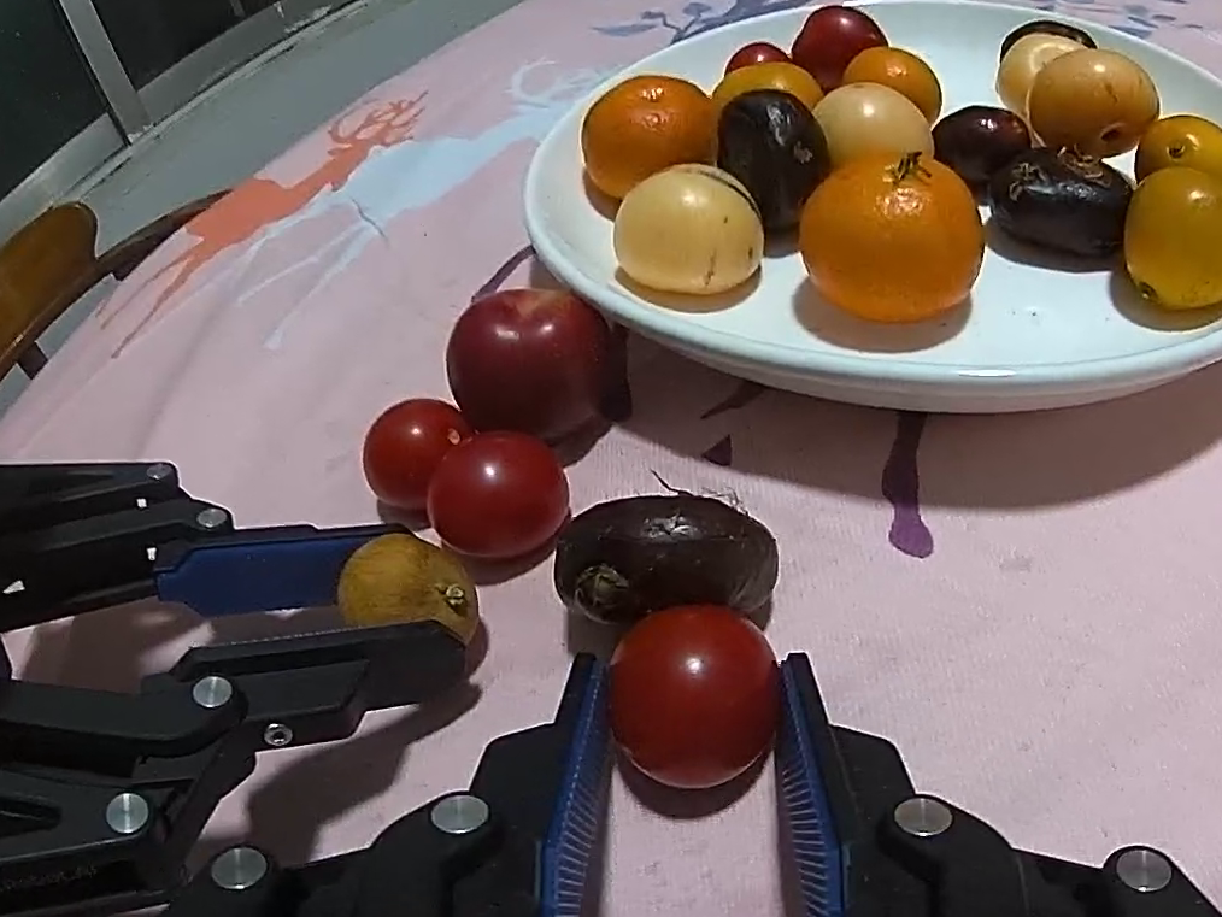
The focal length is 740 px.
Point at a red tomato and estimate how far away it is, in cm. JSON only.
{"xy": [693, 695], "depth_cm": 10.9}
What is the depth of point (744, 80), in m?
0.23
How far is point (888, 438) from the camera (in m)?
0.17
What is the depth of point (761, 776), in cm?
12.5
